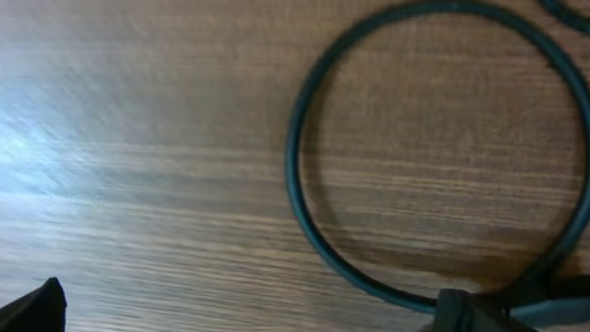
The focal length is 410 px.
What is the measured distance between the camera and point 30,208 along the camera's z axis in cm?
17.1

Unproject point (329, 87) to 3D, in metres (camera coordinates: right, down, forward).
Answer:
(0.014, -0.033, 0.170)

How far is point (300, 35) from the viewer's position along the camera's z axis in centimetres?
17.0

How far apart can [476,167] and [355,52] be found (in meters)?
0.07

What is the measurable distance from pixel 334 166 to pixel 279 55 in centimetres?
5.2

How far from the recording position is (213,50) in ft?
0.56

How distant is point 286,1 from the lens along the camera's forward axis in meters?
0.17

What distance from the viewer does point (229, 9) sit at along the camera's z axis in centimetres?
17.1

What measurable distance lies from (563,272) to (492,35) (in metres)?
0.10

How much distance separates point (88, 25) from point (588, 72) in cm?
20.9

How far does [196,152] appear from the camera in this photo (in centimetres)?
17.0

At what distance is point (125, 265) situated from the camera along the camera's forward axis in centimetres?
17.0

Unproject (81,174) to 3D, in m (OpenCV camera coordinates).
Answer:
(-0.095, 0.004, 0.171)

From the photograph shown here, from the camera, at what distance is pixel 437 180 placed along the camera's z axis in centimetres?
16.9

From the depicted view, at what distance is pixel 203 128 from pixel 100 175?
0.05 m

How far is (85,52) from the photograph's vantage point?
0.17m

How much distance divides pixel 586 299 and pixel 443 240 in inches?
2.10

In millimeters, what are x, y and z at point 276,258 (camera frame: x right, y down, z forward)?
(-8, 38, 169)
